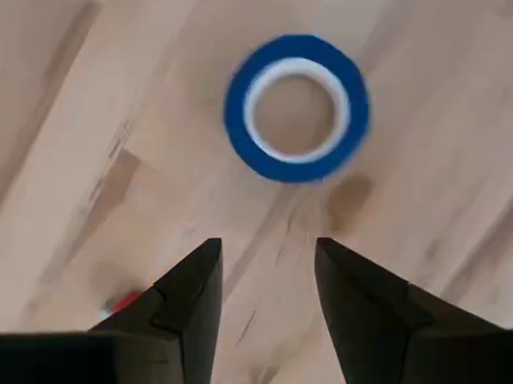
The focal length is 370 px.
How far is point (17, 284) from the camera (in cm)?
20.5
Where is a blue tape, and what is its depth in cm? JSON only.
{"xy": [308, 47], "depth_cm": 16.3}
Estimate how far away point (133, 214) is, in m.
0.192
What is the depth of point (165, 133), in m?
0.184
